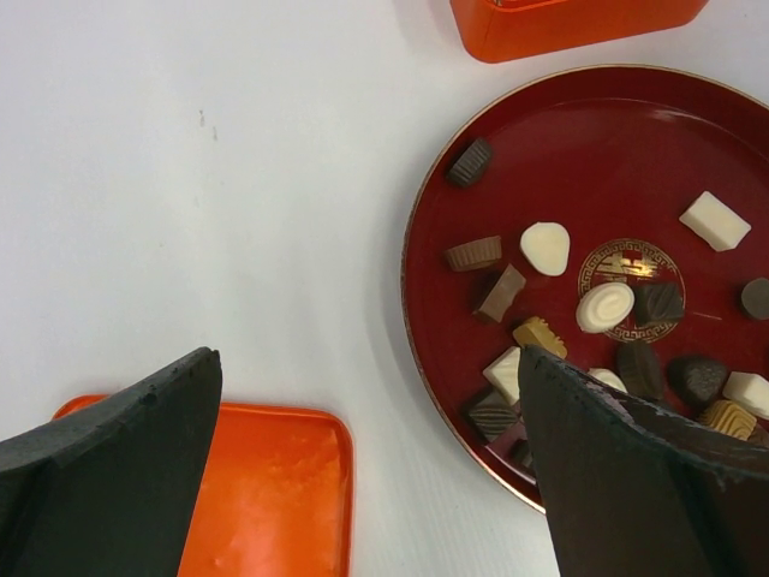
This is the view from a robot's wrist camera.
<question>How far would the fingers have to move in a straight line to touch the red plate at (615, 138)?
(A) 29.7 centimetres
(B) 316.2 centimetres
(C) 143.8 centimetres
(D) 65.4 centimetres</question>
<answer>A</answer>
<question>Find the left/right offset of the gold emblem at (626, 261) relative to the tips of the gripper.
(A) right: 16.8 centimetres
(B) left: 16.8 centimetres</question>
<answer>A</answer>
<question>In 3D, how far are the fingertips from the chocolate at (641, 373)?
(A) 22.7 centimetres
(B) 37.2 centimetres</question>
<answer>A</answer>
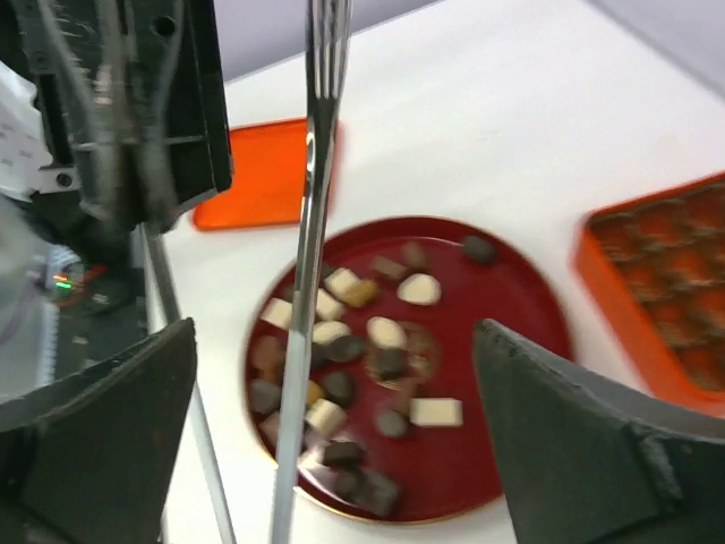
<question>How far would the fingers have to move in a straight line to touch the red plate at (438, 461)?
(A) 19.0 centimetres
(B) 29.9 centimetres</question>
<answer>B</answer>
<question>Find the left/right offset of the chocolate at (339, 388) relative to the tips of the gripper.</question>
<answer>right: 0.2 centimetres</answer>
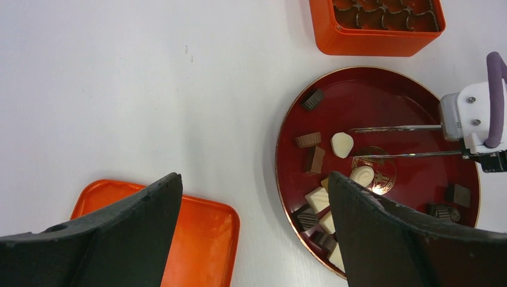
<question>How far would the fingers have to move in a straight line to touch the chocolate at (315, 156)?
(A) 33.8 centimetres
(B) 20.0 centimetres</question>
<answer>B</answer>
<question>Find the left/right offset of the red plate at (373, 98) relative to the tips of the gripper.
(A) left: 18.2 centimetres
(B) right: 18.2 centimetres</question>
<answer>B</answer>
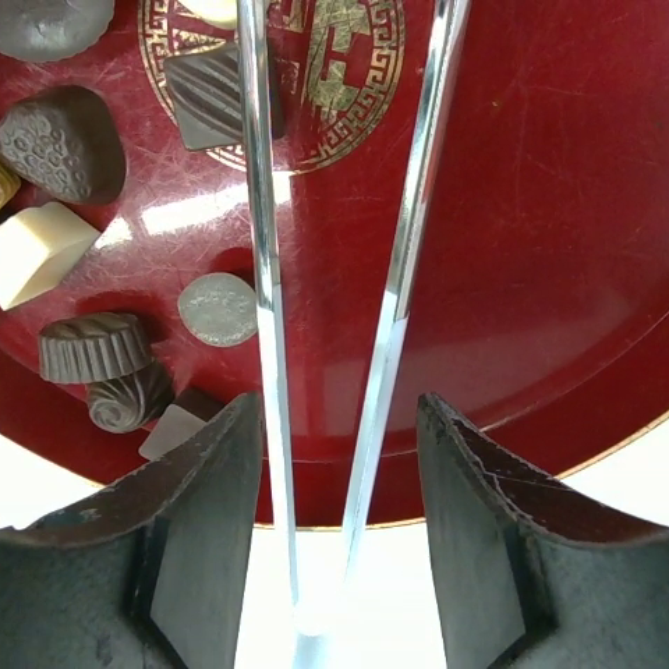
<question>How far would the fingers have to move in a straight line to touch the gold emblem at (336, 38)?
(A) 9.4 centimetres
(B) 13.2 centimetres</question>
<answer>A</answer>
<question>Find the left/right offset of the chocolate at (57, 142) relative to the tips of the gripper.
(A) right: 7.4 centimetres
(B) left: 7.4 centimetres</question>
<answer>B</answer>
